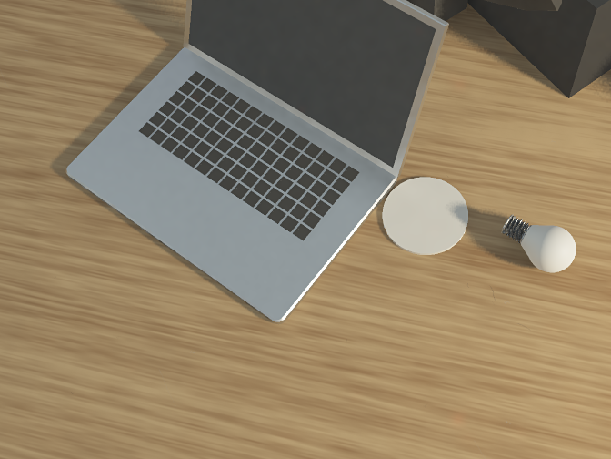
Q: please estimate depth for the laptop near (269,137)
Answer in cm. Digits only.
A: 106.8
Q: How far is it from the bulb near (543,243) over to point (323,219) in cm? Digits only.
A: 25.4
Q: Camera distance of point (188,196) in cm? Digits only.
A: 104.4
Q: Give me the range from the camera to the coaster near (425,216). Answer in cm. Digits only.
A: 101.1
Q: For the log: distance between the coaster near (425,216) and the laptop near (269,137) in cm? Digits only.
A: 21.7
